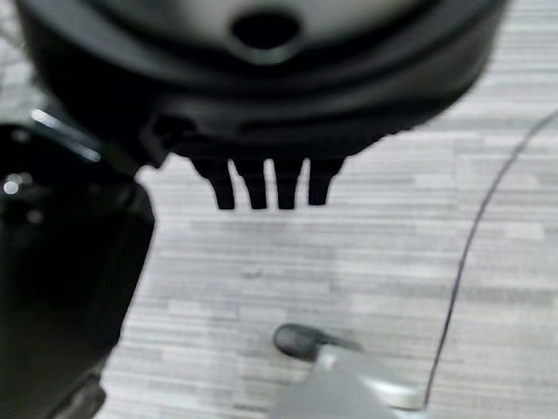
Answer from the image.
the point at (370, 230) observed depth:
24 in
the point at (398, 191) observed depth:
25 in
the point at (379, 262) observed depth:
24 in
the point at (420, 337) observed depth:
22 in
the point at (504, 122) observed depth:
25 in
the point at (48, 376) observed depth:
4 in
